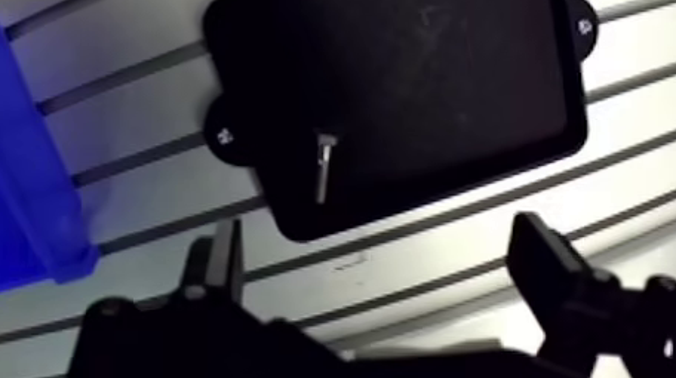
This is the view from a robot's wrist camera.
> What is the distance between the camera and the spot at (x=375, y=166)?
339 millimetres or so.
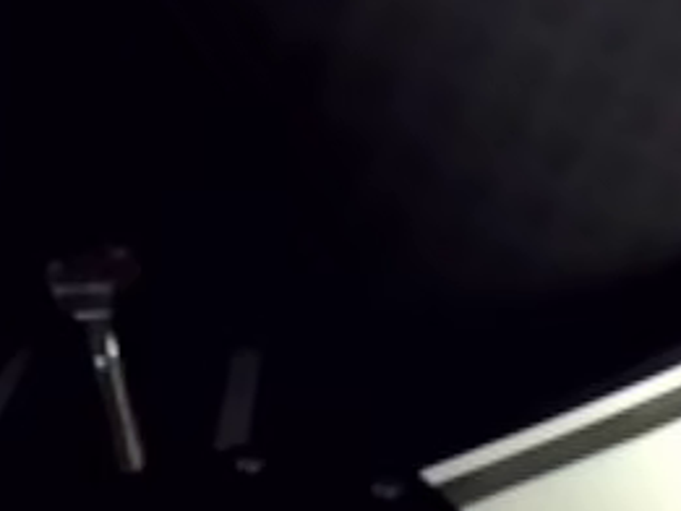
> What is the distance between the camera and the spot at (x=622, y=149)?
174 millimetres or so.
